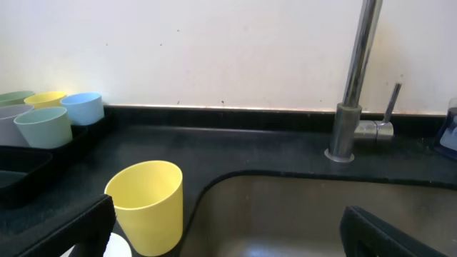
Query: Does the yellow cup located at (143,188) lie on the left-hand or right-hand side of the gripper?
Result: My answer: left.
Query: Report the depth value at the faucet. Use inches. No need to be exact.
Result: 15 in from the camera.
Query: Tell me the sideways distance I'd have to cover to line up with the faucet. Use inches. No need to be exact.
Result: 8 in right or so.
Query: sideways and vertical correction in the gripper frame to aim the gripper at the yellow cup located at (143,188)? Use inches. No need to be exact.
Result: Shift 4 in left and 5 in down.
